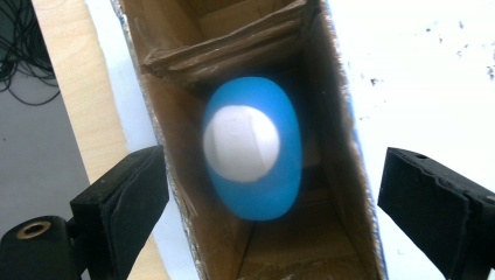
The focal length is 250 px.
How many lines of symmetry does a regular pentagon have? A regular pentagon has five lines of symmetry.
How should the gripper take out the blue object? Close the jaws gently on its opposite sides and lift it straight up, keeping clear of the walls around it.
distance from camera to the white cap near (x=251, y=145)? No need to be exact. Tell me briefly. Depth: 10 cm.
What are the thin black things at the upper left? They look like a tangle of cables or wires.
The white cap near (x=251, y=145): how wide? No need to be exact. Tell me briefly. I'd put it at 3 cm.
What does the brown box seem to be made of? Corrugated cardboard
